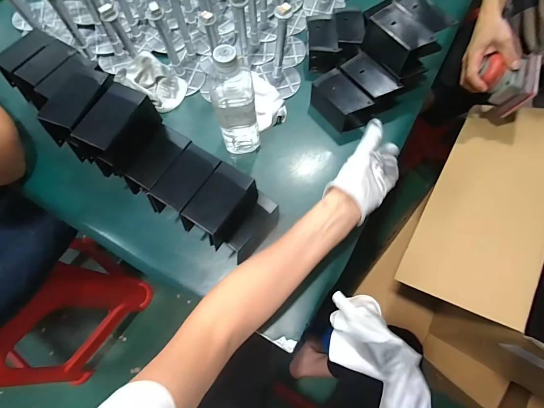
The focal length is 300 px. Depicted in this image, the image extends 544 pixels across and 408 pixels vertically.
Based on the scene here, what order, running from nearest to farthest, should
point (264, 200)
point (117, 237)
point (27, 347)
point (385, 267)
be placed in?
point (264, 200)
point (117, 237)
point (385, 267)
point (27, 347)

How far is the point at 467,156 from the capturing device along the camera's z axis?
64.9 centimetres

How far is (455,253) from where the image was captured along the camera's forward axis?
1.908 feet

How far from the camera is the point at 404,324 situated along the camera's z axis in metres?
0.80

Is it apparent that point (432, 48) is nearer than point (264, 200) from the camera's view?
No

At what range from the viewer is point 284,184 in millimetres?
536

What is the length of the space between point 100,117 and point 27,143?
326 millimetres

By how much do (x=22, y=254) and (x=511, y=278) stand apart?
91.0 cm

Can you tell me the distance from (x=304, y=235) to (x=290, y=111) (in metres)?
0.30

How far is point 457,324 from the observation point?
769 mm

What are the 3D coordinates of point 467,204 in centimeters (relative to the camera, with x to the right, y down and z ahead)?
(39.6, 0.0, 60.9)

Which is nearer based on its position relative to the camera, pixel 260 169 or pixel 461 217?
pixel 260 169

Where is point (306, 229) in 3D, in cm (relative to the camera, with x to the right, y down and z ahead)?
(4.5, 3.3, 39.1)

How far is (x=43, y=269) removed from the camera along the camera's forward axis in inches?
25.68

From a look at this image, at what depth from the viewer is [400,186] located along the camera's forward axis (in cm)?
103.5

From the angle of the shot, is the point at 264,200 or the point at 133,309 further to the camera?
the point at 133,309

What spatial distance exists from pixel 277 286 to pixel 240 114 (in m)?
0.25

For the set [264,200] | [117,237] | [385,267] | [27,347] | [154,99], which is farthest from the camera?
[27,347]

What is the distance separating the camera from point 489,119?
67.9 centimetres

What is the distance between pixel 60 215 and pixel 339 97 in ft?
1.76

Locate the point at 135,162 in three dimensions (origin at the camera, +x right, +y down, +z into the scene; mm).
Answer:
(-194, -59, 425)

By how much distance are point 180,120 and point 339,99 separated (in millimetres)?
313

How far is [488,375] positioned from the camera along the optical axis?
728 millimetres
